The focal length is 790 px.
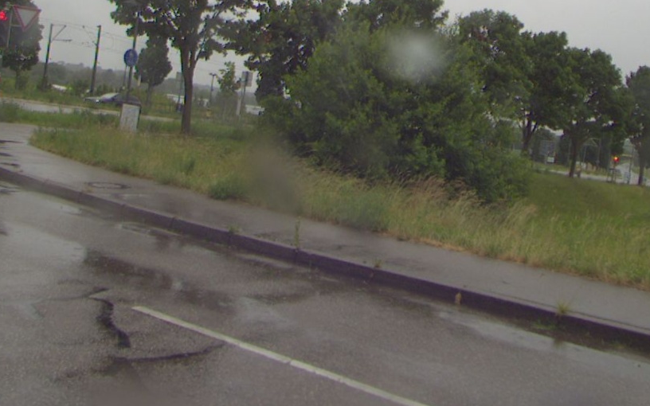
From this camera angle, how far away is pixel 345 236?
10622 mm

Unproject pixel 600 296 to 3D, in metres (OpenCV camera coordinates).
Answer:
(2.99, 0.97, 8.64)

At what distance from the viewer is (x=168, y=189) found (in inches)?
511

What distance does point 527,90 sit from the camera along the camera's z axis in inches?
2095

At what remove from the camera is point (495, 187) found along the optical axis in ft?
78.0

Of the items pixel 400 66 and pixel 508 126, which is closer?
pixel 400 66

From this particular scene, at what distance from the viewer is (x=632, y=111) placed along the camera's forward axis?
75391 mm

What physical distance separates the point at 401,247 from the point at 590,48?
56380mm

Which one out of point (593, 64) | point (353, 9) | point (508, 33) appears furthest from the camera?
point (593, 64)

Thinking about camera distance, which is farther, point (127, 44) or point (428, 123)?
point (127, 44)

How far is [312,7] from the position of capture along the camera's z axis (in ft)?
111

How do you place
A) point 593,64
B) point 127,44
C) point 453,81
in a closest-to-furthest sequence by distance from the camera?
point 453,81 → point 127,44 → point 593,64

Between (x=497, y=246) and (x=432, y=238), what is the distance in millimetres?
846

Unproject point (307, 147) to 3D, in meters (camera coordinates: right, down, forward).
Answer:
(-0.50, -1.63, 23.92)

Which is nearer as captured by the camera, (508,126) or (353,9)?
(508,126)

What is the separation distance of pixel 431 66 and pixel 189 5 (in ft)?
27.7

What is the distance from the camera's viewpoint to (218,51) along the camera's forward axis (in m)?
29.8

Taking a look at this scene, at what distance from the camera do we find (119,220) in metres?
10.4

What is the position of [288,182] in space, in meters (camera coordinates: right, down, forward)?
(-0.66, -0.37, 14.49)

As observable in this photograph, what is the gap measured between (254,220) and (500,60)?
128 feet

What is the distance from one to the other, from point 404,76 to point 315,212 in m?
12.4

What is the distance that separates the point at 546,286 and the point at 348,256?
10.2ft

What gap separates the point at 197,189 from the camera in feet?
42.3
